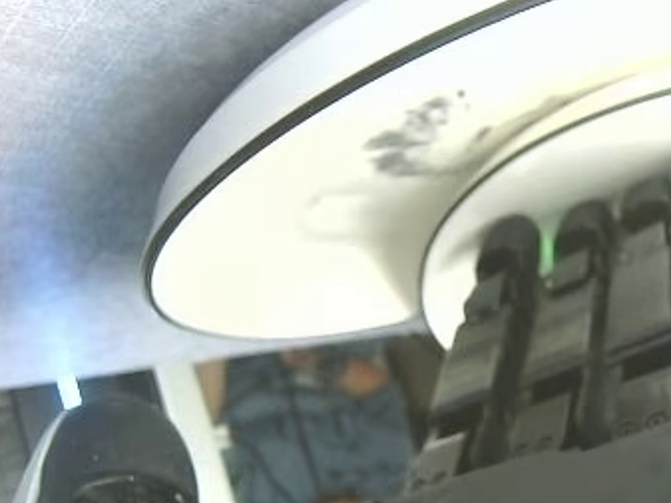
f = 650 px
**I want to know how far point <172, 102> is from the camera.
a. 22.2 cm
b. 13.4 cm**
b

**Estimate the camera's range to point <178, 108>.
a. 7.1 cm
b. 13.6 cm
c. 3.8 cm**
b

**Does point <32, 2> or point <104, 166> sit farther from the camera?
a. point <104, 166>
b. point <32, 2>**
a

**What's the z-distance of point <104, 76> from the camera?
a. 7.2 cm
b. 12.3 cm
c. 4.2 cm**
b

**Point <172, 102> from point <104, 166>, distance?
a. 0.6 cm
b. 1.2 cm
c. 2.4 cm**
c

